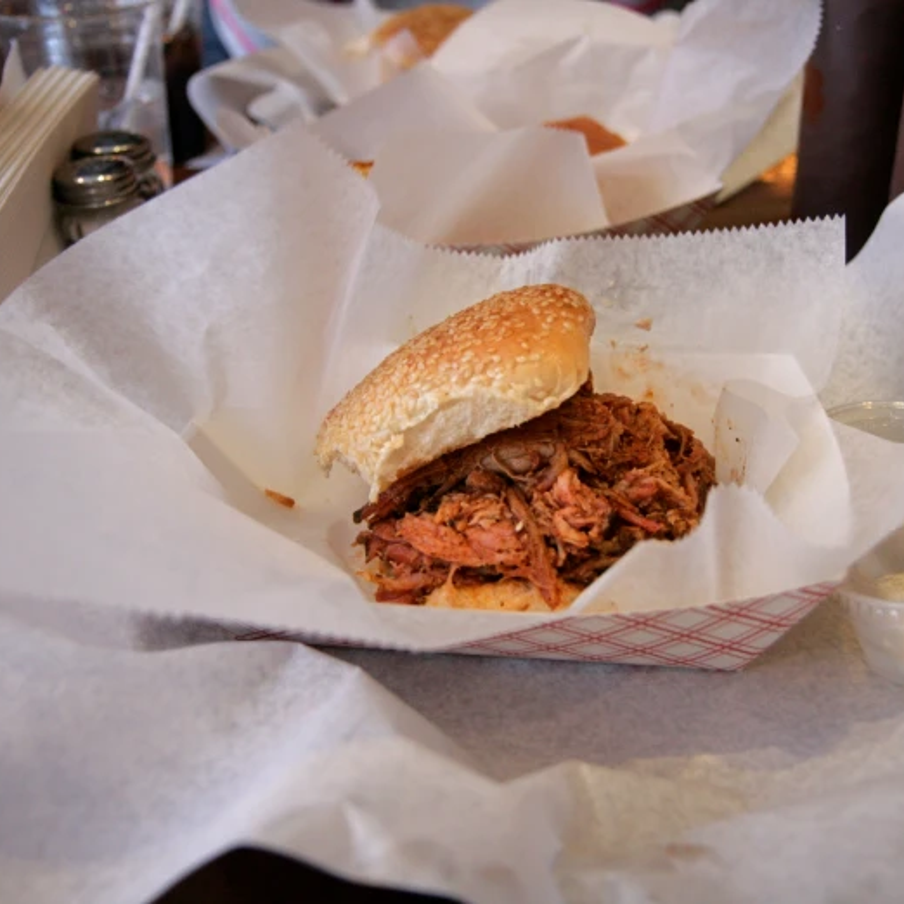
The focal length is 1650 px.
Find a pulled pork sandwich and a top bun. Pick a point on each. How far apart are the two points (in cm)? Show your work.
Pulled pork sandwich: at (510, 459), depth ≈ 51.1 cm
Top bun: at (461, 385), depth ≈ 49.9 cm
Difference in the image plane ≈ 2.7 cm
Depth difference = 51.1 − 49.9 = 1.2 cm
Straight-line distance = √(difference in the image plane² + depth difference²) = √(2.7² + 1.2²) = 3.0 cm
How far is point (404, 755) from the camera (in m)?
0.411
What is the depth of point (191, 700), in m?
0.436
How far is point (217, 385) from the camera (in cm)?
58.1
